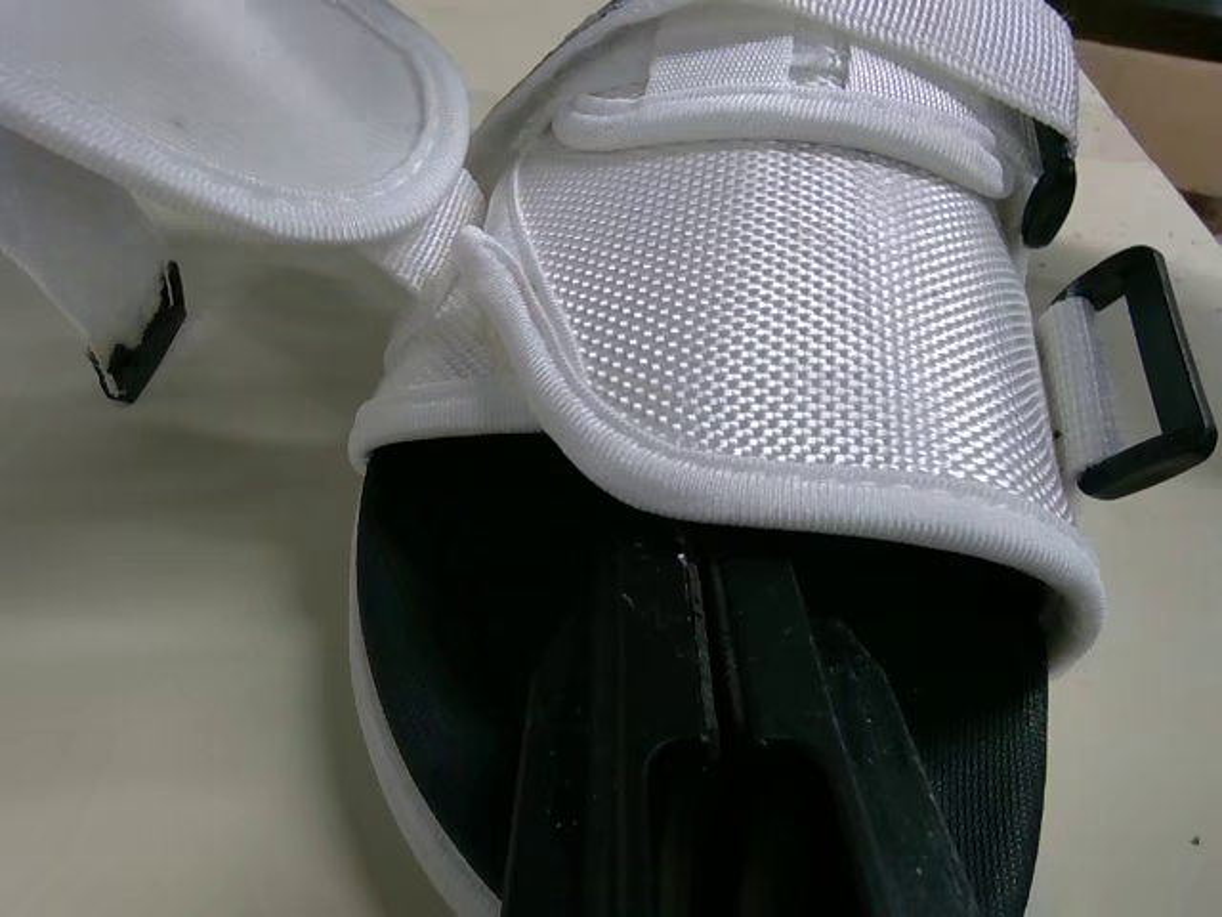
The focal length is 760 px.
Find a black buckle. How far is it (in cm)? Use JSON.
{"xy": [1051, 201], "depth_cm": 11.4}
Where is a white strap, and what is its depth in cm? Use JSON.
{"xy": [1079, 381], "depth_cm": 11.2}
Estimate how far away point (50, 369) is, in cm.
14.1
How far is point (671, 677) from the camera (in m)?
0.06
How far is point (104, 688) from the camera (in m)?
0.10
